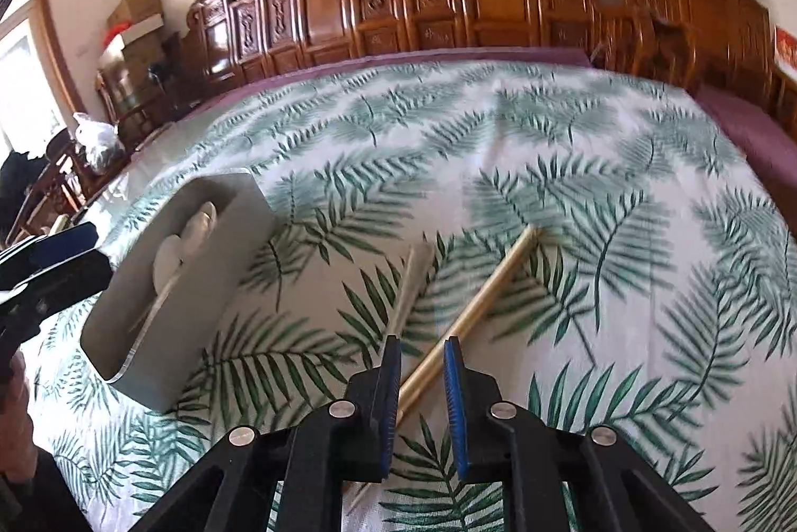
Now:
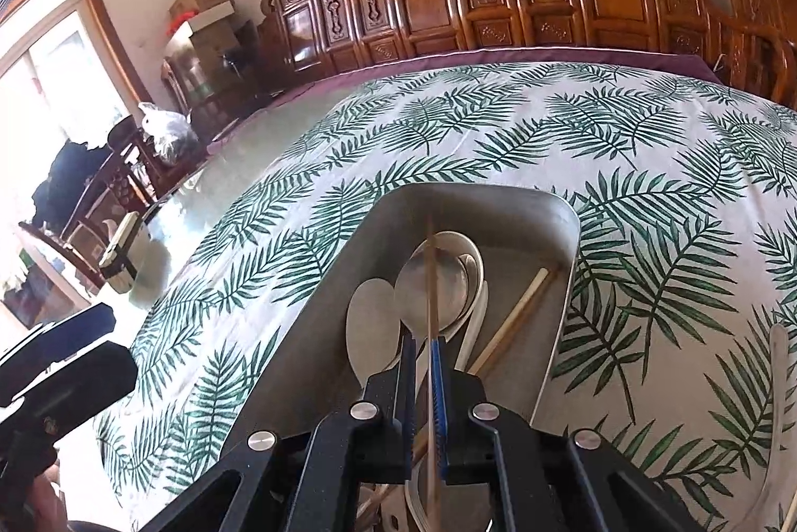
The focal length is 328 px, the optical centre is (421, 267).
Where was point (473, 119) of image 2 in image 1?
[288, 125]
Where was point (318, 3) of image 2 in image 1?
[235, 18]
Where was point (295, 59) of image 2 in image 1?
[212, 70]
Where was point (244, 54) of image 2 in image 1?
[168, 66]
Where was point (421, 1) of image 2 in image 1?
[320, 15]
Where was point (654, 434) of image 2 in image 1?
[287, 319]
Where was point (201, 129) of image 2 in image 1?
[127, 139]
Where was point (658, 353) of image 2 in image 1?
[310, 267]
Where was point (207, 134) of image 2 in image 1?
[132, 144]
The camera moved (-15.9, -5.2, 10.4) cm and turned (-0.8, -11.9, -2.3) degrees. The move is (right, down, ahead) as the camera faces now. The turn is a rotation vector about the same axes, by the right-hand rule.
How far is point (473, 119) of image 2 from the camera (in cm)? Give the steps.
Same point in image 1: (288, 125)
Lens distortion: too large to triangulate
Estimated depth: about 35.2 cm
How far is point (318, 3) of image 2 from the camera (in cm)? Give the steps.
Same point in image 1: (235, 18)
Lens distortion: too large to triangulate
Estimated depth: about 109.9 cm
